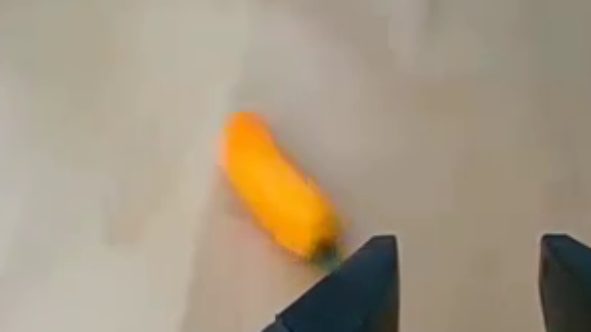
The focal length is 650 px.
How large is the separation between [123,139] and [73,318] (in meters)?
0.059

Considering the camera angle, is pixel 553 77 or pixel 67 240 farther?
pixel 553 77

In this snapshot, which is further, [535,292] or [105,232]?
[105,232]

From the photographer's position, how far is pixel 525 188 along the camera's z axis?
17.9 cm

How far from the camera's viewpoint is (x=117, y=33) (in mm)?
239

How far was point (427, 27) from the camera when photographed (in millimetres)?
233

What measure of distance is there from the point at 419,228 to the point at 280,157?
0.139 ft

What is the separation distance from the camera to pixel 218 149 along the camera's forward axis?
7.79 inches

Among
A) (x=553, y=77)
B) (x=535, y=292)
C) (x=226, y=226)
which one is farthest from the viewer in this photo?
(x=553, y=77)

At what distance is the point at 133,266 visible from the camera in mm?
172

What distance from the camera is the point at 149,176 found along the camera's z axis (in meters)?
0.193

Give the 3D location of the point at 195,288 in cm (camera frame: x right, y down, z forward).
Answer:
(-2.4, 3.0, 16.7)

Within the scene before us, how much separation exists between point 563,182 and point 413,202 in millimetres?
45

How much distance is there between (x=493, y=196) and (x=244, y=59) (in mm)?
97

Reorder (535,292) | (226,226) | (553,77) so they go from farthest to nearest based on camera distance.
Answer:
1. (553,77)
2. (226,226)
3. (535,292)

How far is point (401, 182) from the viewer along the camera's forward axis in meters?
0.185

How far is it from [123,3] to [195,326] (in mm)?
140

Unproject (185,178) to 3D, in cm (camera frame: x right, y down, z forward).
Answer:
(-3.0, 0.3, 19.1)

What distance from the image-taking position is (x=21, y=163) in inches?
7.86

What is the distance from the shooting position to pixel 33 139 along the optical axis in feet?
0.677

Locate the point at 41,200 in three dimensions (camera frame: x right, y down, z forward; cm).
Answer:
(-6.7, 0.9, 19.0)

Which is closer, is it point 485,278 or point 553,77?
point 485,278

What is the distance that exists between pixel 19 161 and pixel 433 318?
0.125 m
